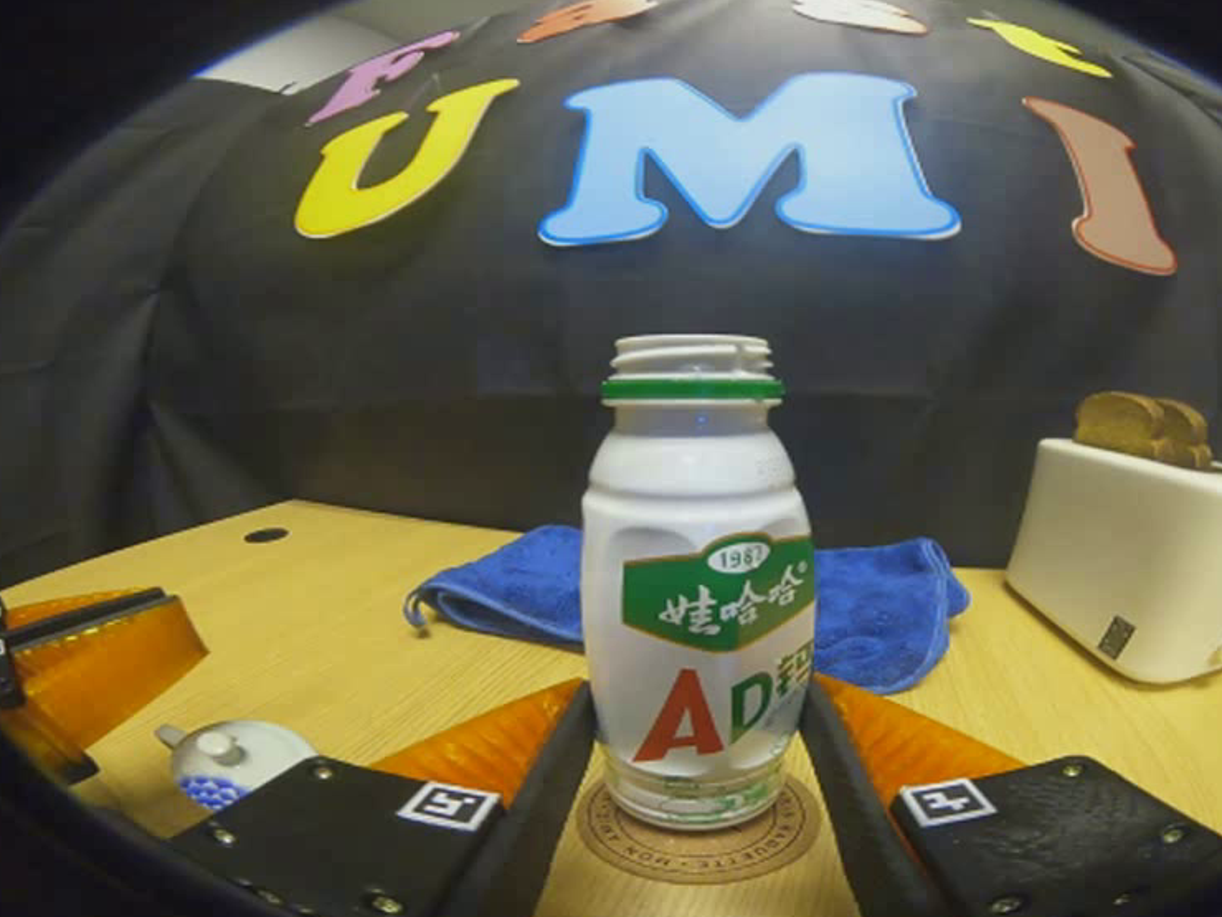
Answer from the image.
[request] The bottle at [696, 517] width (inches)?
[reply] Just about 2.1 in.
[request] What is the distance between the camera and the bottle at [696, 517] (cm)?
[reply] Roughly 9.9 cm from the viewpoint.
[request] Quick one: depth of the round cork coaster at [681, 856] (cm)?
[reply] Depth: 13.4 cm.
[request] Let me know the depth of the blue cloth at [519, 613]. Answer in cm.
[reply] I'd estimate 30.2 cm.
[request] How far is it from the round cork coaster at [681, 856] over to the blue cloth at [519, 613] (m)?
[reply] 0.205 m or so.
